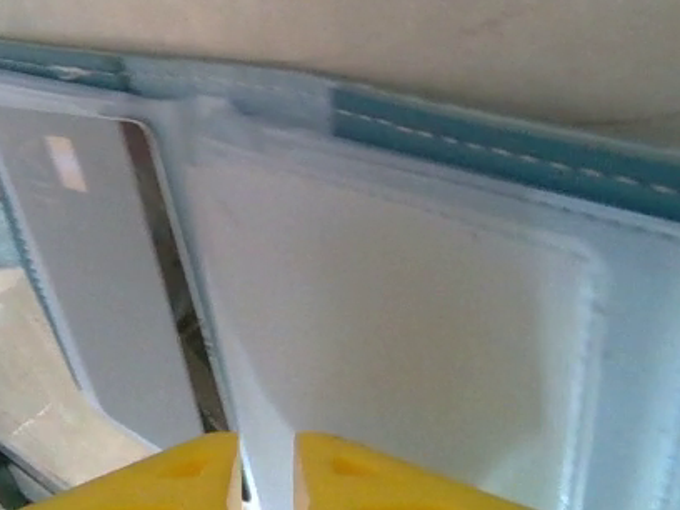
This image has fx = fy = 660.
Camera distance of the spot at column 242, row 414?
It's about 13.0 centimetres away.
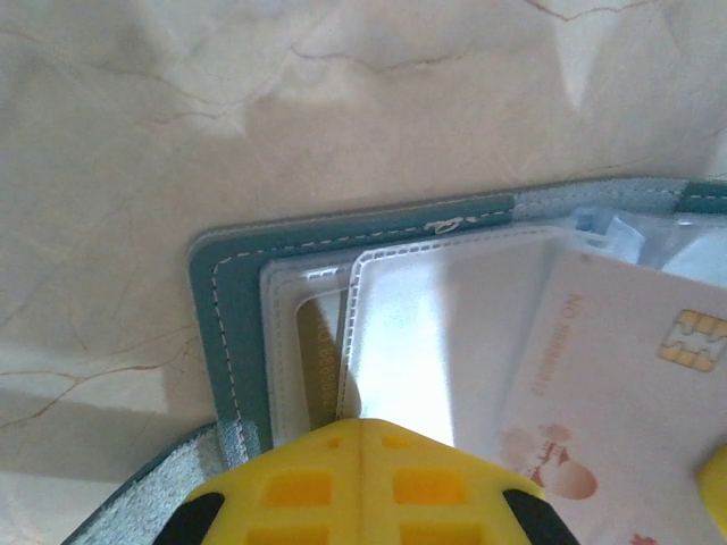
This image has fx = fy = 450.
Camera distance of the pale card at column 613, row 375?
It's about 8.0 centimetres away.
